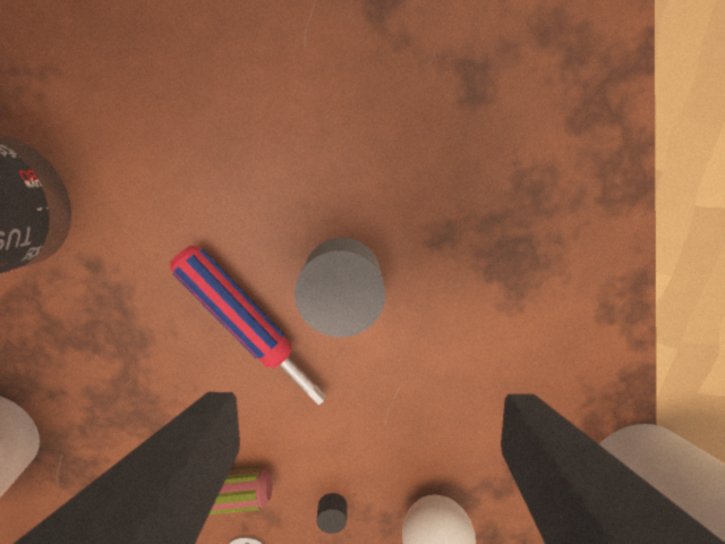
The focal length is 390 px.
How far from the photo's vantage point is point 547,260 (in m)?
0.21

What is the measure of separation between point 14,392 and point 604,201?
344 mm

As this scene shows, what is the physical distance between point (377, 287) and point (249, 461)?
14.8cm

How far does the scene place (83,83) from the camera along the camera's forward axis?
7.17 inches

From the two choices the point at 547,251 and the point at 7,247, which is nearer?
the point at 7,247

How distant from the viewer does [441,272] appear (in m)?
0.21

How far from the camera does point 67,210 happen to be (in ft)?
0.64

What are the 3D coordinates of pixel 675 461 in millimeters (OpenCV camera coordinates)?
(164, 99, 202)

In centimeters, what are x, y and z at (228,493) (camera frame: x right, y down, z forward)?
(-7.7, 12.6, 22.1)

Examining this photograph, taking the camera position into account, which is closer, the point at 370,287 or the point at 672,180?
the point at 370,287

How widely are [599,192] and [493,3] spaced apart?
0.11m

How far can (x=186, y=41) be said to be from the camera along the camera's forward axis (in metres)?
0.18

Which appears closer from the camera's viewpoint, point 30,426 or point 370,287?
point 370,287

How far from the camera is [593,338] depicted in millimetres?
222

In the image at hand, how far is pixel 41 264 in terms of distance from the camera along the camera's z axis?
0.668 feet

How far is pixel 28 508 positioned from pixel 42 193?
20.5cm

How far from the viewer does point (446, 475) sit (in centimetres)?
24.4

